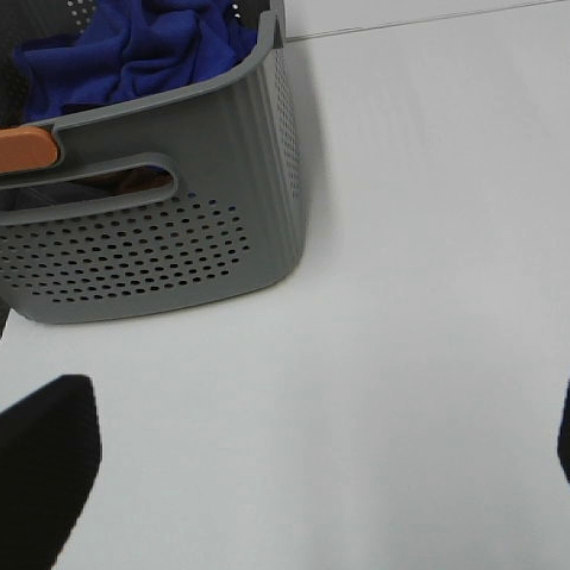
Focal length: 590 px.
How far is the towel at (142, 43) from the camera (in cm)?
55.9
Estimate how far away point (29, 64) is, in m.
0.507
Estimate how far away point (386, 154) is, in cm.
54.7
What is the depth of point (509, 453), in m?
0.357
